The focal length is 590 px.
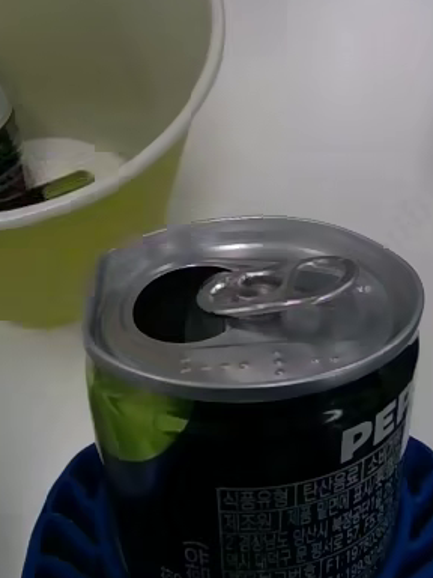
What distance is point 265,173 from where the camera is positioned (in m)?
0.490

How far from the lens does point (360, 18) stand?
555 millimetres

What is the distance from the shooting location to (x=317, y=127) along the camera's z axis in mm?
510

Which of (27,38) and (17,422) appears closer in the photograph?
(27,38)

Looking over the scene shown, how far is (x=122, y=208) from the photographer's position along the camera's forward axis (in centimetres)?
25.1

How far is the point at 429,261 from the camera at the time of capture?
0.479 m

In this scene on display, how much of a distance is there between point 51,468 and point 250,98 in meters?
0.335

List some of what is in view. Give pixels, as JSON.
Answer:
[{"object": "held can", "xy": [260, 431]}]

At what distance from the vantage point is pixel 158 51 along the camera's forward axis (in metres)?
0.340

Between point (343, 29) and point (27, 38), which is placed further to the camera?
point (343, 29)

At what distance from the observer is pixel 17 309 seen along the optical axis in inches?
15.17

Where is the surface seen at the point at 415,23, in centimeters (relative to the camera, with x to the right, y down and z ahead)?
(19.9, -26.6, 56.2)

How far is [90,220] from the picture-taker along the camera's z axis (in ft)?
0.794

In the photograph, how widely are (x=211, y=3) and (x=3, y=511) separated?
32.8 cm

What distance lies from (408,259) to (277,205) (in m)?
0.117

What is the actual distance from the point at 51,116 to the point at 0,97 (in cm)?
9.3

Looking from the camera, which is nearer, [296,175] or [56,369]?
[56,369]

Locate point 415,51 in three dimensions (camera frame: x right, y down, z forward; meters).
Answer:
(0.194, -0.232, 0.549)
